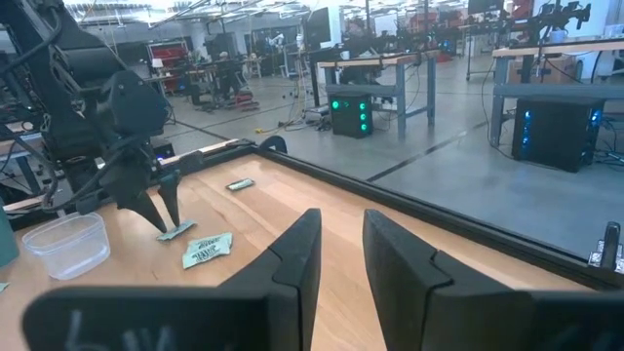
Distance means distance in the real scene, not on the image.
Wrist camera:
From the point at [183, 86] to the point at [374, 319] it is 4.94 m.
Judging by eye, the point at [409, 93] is 3.82 m from the camera.
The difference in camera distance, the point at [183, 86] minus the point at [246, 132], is 0.86 m.
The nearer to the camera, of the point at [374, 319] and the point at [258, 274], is the point at [258, 274].
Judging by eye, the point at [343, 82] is 3.92 m from the camera.
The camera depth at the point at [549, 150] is 2.51 m.
